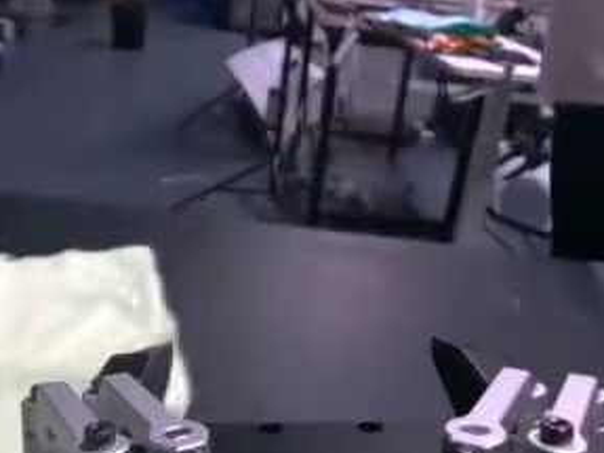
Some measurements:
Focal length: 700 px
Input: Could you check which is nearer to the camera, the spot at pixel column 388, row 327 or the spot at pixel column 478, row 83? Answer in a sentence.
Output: The closer one is the spot at pixel column 388, row 327.
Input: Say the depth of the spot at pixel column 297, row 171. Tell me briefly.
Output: Looks like 2687 millimetres.
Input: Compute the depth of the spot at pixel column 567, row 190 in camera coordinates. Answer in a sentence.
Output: The camera is 877 millimetres from the spot at pixel column 567, row 190.
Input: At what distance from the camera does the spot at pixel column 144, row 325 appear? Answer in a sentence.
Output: It's about 451 millimetres away.
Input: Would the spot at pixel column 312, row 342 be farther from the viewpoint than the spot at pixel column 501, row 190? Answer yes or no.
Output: no
